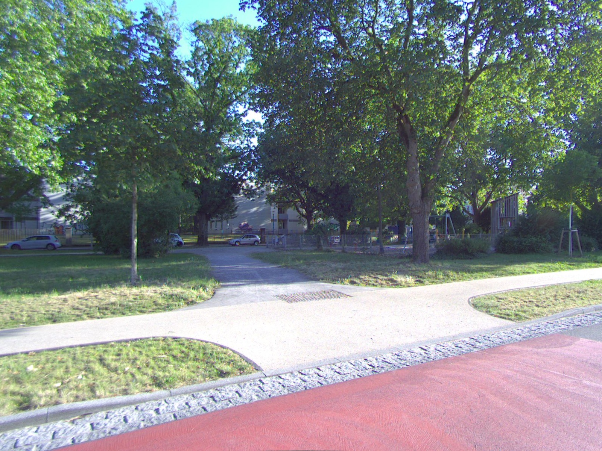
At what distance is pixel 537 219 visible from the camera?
2008cm

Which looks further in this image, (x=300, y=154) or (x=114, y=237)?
(x=114, y=237)

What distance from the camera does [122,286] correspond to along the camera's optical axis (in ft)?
27.5

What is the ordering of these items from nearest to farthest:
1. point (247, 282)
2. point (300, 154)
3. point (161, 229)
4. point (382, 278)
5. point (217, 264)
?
1. point (247, 282)
2. point (382, 278)
3. point (300, 154)
4. point (217, 264)
5. point (161, 229)

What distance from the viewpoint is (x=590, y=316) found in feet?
22.4

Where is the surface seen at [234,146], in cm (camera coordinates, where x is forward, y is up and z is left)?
(2964, 610, 527)

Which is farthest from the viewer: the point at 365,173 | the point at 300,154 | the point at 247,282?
the point at 365,173

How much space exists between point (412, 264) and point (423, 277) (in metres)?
1.49

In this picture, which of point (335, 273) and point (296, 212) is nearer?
point (335, 273)

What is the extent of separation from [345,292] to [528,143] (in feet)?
38.2

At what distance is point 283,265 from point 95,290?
6465 millimetres

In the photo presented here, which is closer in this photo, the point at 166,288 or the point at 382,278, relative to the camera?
the point at 166,288

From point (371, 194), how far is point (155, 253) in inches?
471

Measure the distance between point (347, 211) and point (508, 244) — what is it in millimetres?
20312

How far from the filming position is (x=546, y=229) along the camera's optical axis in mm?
19870

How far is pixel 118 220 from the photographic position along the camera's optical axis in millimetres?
17457

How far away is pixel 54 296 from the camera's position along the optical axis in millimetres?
7494

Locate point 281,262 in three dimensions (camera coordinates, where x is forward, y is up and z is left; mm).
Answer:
(14293, -1355, 762)

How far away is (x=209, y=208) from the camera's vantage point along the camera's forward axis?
1312 inches

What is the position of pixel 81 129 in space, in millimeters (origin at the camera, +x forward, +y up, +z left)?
(7838, 1945, 4605)

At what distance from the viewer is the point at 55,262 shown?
1450 centimetres

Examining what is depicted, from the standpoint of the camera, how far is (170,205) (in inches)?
722

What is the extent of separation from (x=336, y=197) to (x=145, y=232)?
65.3ft
